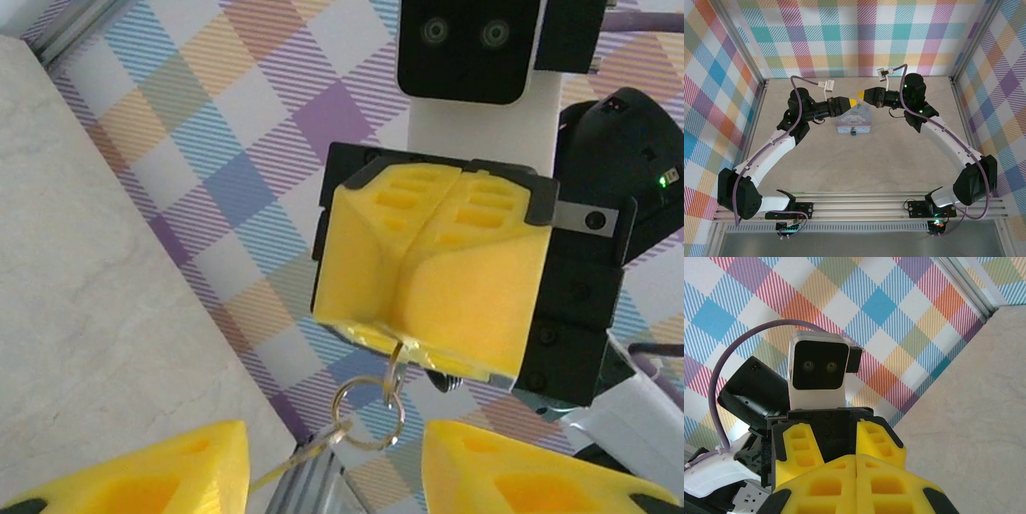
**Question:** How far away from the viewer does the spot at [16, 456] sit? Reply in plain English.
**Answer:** About 38.2 centimetres from the camera.

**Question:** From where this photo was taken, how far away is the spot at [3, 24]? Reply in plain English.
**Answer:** It's about 65.0 centimetres away.

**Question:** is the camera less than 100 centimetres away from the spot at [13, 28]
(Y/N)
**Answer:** Y

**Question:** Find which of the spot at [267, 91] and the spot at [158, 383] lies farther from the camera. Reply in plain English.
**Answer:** The spot at [267, 91] is deeper.

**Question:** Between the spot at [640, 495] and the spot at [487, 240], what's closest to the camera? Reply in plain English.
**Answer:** Should be the spot at [640, 495].

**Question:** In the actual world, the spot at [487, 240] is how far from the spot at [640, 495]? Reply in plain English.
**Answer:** It's about 4.8 centimetres.

